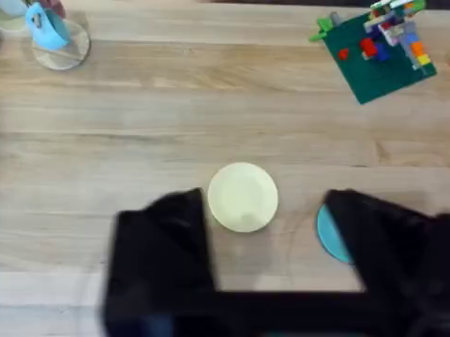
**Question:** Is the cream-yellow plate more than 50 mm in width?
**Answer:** Yes.

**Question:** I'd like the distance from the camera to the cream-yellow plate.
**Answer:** 565 mm.

